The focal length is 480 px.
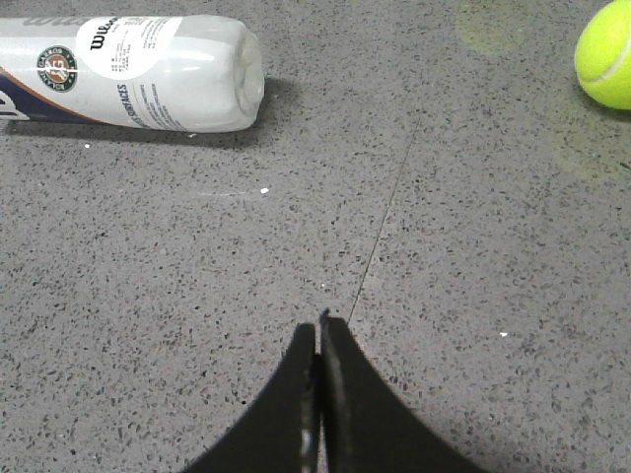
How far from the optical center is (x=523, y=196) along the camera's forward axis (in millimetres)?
266

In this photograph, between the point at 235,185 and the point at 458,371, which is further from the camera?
the point at 235,185

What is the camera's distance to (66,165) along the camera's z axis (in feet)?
1.109

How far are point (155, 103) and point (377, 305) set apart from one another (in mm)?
186

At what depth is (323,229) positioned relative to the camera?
27.2 cm

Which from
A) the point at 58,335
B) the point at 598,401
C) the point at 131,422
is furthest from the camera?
the point at 58,335

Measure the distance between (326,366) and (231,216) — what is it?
0.205 meters

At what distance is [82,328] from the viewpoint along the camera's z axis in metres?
0.255

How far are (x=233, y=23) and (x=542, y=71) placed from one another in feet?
0.676

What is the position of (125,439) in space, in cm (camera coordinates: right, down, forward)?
(-8.6, 9.5, 21.7)

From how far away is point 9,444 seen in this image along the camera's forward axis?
0.730ft

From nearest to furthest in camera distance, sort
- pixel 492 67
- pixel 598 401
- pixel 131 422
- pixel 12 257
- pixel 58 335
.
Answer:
pixel 598 401, pixel 131 422, pixel 58 335, pixel 12 257, pixel 492 67

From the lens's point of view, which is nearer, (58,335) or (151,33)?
(58,335)

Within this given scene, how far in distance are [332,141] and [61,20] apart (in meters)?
0.197

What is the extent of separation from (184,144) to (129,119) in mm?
38

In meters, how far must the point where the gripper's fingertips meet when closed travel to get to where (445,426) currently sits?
0.110

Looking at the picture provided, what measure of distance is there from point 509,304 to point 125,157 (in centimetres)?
26.1

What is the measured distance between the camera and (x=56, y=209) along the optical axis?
0.312 meters

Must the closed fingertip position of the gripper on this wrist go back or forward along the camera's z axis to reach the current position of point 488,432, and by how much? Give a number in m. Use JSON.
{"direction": "forward", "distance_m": 0.080}

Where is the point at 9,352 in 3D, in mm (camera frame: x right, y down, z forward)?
(-161, 65, 252)

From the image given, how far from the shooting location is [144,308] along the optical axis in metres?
0.257

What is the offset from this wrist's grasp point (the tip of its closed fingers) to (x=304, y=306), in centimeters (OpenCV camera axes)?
(-0.8, 0.9, 12.6)

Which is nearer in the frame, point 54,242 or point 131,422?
point 131,422

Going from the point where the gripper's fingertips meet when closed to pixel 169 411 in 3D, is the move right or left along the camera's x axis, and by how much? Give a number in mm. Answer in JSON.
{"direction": "left", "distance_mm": 69}

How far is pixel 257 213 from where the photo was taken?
0.939 ft

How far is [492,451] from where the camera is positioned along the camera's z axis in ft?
0.632

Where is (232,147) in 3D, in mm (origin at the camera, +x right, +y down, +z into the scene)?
(-59, -53, 326)
